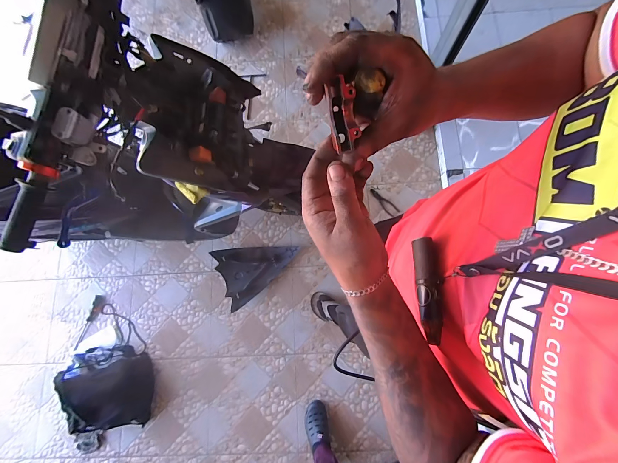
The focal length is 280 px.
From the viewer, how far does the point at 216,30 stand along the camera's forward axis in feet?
4.904

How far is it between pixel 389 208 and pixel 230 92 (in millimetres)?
933

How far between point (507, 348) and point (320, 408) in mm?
1175

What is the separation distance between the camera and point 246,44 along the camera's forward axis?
5.428ft

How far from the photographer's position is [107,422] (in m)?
1.110

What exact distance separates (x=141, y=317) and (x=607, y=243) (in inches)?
61.94

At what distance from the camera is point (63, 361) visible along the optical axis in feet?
4.237

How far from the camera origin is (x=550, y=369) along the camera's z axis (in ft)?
0.569

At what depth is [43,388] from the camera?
127.8cm

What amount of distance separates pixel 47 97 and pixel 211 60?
15.95 inches

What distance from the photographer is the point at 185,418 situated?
3.979 ft

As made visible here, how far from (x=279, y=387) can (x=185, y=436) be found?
0.440 m

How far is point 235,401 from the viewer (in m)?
1.222

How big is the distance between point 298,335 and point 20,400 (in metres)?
1.303

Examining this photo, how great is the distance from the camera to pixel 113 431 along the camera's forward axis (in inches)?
47.59

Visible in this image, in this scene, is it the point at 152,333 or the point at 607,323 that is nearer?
the point at 607,323

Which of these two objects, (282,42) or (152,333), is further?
(282,42)

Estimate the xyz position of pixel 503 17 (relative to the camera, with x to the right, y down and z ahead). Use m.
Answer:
(1.059, -1.165, 1.519)

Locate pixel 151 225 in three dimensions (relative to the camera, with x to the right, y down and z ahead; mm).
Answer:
(-627, -23, 1115)

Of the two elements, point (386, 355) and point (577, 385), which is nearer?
point (577, 385)

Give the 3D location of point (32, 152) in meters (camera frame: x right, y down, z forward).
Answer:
(-0.420, -0.120, 0.426)

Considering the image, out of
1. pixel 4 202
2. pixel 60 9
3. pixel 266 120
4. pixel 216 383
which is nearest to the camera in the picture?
pixel 60 9

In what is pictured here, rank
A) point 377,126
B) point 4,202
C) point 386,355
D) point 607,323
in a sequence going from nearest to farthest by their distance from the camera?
1. point 607,323
2. point 377,126
3. point 386,355
4. point 4,202
